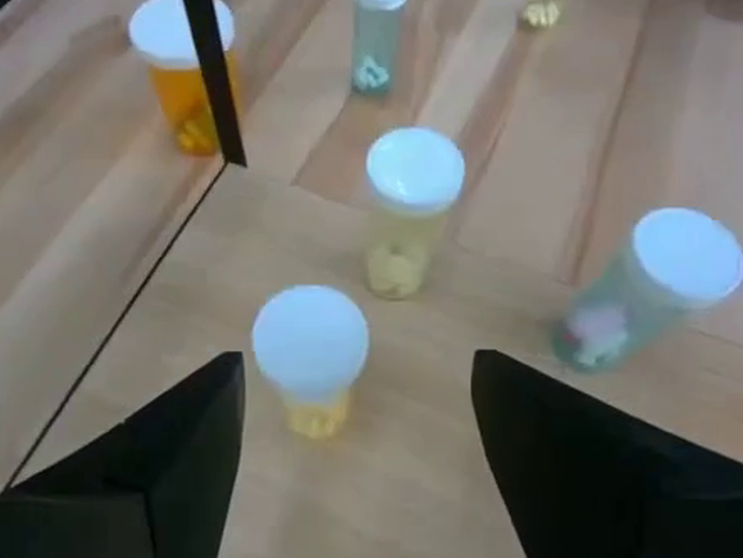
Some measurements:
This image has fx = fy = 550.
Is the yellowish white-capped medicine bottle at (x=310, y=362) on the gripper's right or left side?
Left
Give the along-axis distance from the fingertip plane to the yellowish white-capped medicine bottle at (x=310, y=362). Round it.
1 centimeter
